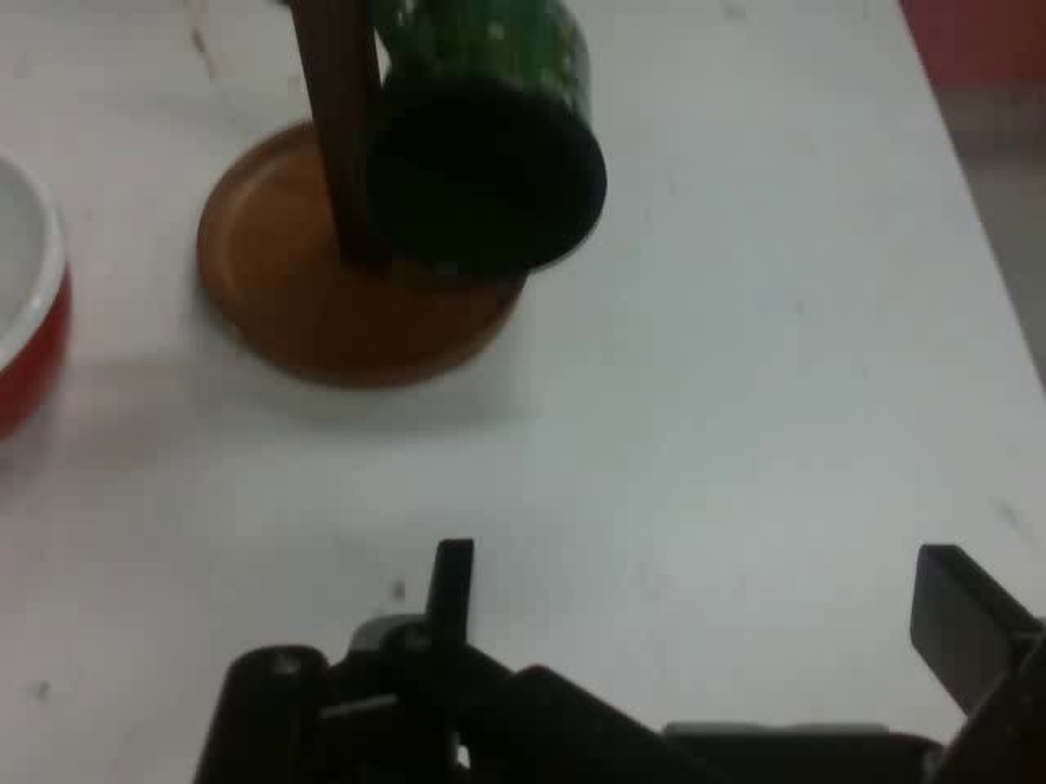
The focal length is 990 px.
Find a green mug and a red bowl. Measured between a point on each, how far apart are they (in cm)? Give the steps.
Green mug: pixel (482, 155), depth ≈ 38.8 cm
Red bowl: pixel (25, 312), depth ≈ 38.7 cm
Offset across the image ≈ 18.8 cm
Depth offset = 38.8 - 38.7 = 0.1 cm
Total distance = √(offset across the image² + depth offset²) = √(18.8² + 0.1²) = 18.8 cm
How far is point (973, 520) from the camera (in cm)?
39.9
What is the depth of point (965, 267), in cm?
46.0
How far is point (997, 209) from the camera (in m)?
1.25
